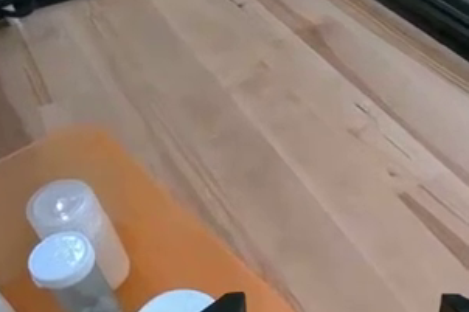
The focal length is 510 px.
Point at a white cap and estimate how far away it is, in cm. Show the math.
Pixel: (64, 256)
Edge pixels: (30, 270), (92, 249)
Size in pixels = √((92 − 30)² + (270 − 249)²) = 65 px
Real size ≈ 2.6 cm
Depth = focal length × real size / size in pixels = 510 × 2.6 / 65 = 20.4 cm
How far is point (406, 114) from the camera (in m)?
0.367
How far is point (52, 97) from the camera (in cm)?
40.4
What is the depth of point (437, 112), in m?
0.366
